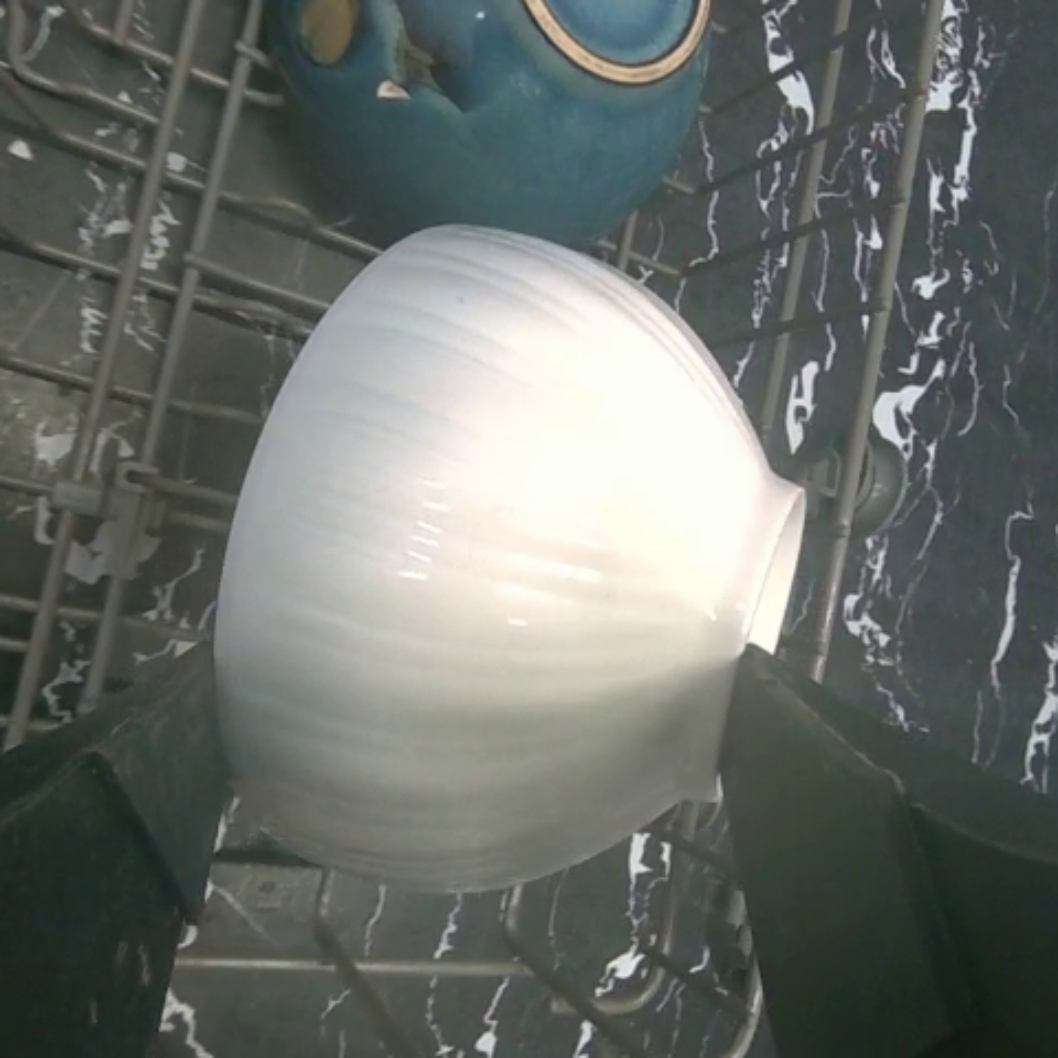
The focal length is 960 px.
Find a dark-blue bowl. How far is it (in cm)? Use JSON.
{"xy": [503, 91], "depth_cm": 22.3}
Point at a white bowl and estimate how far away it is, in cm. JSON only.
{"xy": [503, 554], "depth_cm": 11.8}
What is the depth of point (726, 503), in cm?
13.1
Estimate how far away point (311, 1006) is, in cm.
28.1
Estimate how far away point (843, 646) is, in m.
0.378
